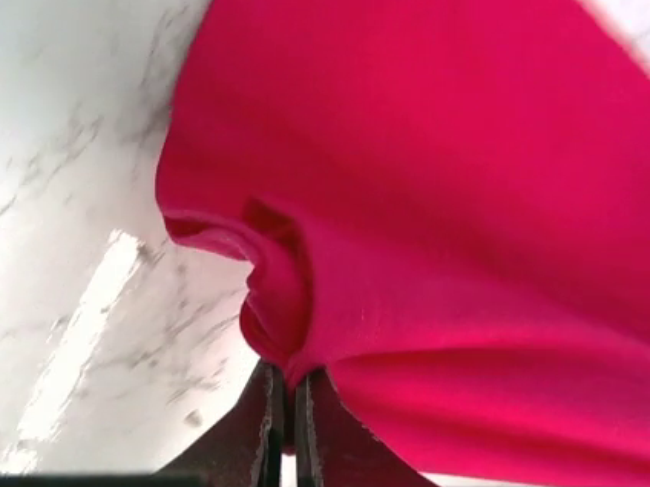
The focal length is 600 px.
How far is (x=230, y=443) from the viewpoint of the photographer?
3.37 inches

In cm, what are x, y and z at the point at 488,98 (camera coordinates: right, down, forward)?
(8.4, -7.4, 32.0)

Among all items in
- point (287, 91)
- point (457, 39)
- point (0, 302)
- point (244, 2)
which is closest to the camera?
point (0, 302)

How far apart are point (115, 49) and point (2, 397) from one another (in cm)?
14.0

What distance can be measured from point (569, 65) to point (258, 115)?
190 mm

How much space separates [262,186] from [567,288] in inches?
8.89

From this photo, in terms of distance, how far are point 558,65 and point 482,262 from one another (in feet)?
0.38

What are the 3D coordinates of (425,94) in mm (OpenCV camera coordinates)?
(48, -72, 299)

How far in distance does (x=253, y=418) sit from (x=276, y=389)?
0.02 meters

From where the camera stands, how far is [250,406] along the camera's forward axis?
0.10 metres

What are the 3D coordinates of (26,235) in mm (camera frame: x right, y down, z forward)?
(-110, -3, 217)

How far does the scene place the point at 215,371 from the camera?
10.85 inches

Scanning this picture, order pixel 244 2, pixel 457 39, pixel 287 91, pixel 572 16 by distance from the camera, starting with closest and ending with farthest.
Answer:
1. pixel 244 2
2. pixel 287 91
3. pixel 457 39
4. pixel 572 16

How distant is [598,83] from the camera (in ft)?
1.18

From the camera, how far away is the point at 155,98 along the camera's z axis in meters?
0.23

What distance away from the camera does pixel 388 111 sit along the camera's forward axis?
290 millimetres

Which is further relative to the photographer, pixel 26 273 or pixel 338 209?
pixel 338 209

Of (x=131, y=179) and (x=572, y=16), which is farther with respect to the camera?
(x=572, y=16)

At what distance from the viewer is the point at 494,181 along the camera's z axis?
33.6 cm

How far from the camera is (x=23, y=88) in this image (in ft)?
0.67

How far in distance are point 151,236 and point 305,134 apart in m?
0.08

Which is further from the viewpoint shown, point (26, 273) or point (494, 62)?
point (494, 62)

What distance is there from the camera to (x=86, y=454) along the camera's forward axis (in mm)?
252
